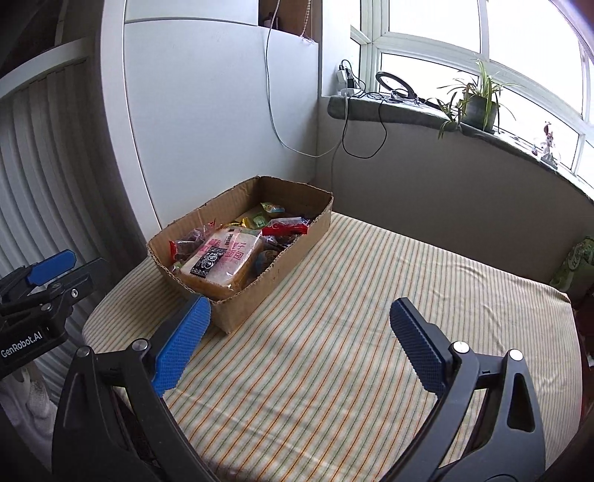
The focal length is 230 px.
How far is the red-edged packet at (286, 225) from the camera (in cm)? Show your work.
Physical size ≈ 5.4 cm
Endpoints: (263, 227), (308, 225)
Apparent size = √((308 − 263)² + (227 − 225)²) = 45 px
Distance from the camera = focal length × physical size ÷ apparent size = 230 × 5.4 ÷ 45 = 27.6 cm
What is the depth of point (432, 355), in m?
0.06
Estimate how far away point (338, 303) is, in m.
0.28
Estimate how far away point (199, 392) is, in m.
0.17
